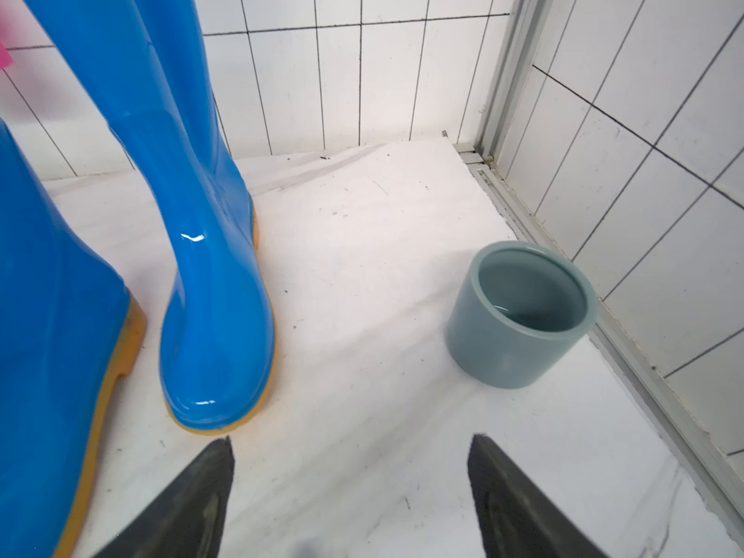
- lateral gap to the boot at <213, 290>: 9.3 cm to the left
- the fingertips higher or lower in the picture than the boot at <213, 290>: lower
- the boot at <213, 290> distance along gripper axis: 12.0 cm
